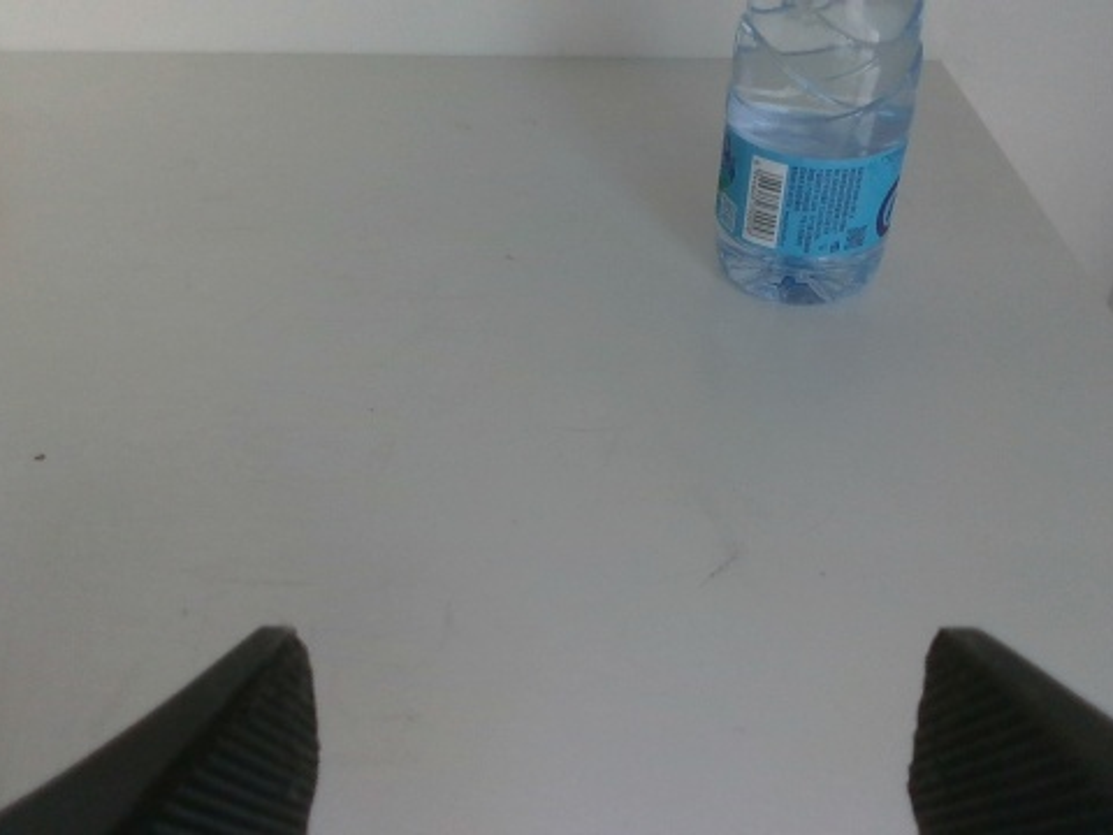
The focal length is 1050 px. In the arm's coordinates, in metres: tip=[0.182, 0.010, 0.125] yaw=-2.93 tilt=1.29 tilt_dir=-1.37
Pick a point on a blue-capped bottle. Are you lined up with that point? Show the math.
Blue-capped bottle: pixel (826, 70)
Spot straight below the gripper: below the picture
Gap right in the picture ~ 0.078 m
Gap up in the picture ~ 0.265 m
Picture right, in the arm's axes = (cos(yaw), sin(yaw)) = (cos(-2.93), sin(-2.93)) = (-0.978, -0.210)
Picture up, in the arm's axes = (-sin(yaw), cos(yaw)) = (0.210, -0.978)
Move = gap right * picture right + gap up * picture up = 0.078 * (-0.978, -0.210) + 0.265 * (0.210, -0.978) = (-0.021, -0.276) m
New position = tip + move = (0.182, 0.010) + (-0.021, -0.276) = (0.161, -0.266) m
Distance to move = sqrt((-0.021)**2 + (-0.276)**2) = 0.277 m
Lined up (within 0.02 m)? 0.277 >= 0.02, so no
